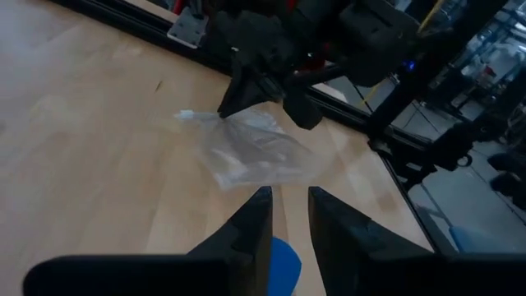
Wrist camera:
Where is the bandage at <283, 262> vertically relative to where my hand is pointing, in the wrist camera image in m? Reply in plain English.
Nudge it 0.105 m down.
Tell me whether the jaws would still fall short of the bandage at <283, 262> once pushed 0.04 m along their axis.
Yes
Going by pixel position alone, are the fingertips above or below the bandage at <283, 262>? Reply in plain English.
In the photo, the fingertips are above the bandage at <283, 262>.
